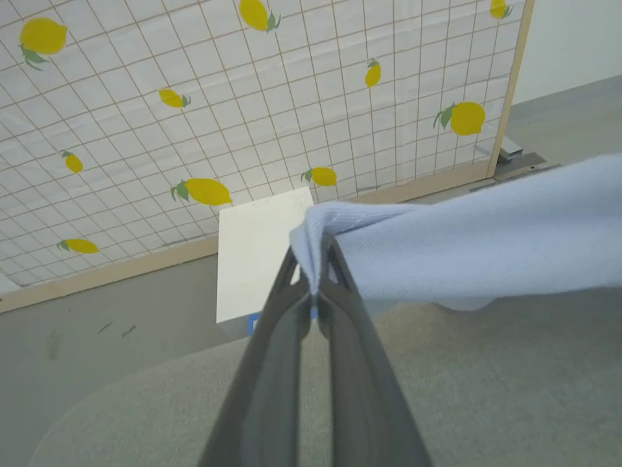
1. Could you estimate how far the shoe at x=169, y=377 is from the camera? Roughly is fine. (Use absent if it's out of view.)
absent
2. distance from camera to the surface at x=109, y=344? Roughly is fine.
713 millimetres
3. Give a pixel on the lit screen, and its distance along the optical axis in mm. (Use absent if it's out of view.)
absent
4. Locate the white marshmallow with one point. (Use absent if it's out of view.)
absent
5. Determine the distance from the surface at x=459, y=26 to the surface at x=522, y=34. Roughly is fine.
140 millimetres
